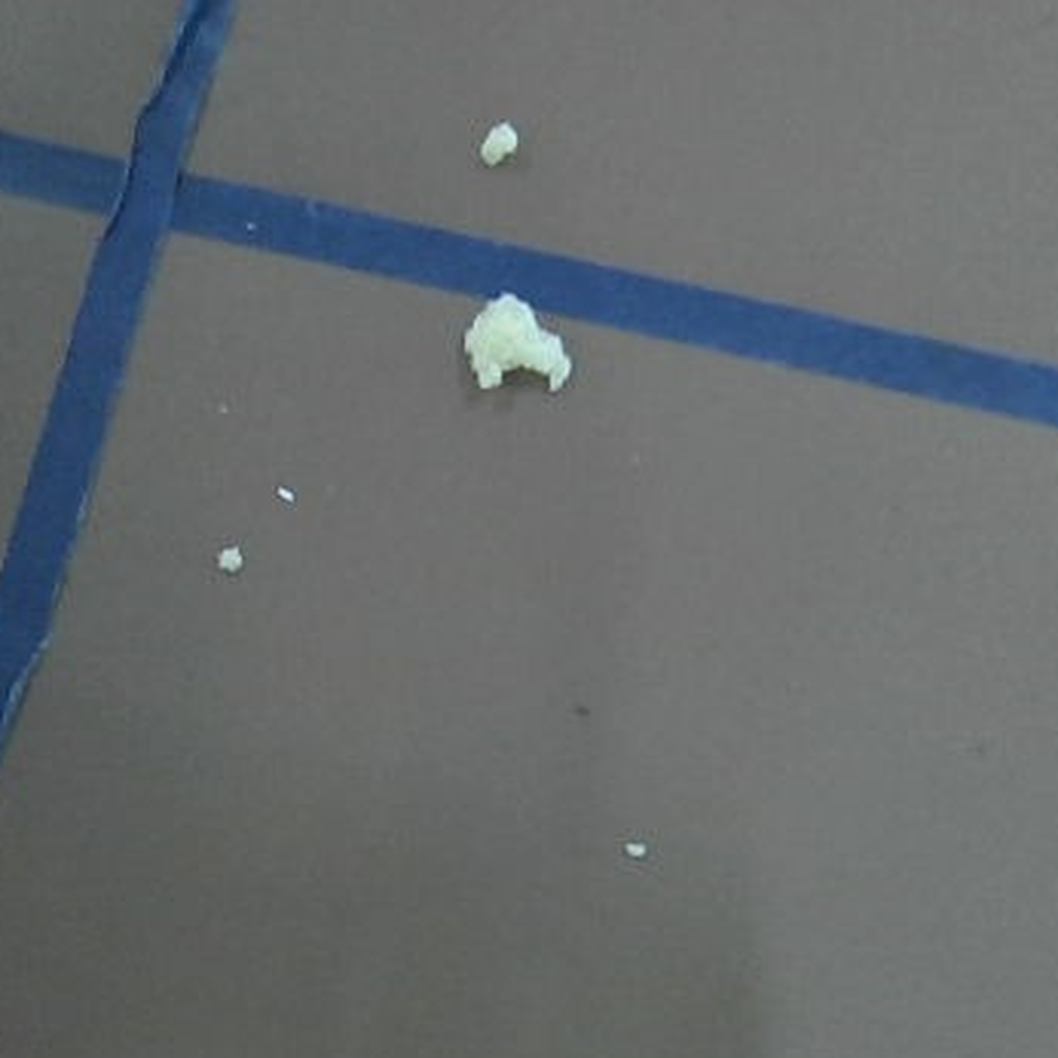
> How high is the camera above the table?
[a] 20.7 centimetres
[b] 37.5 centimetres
a
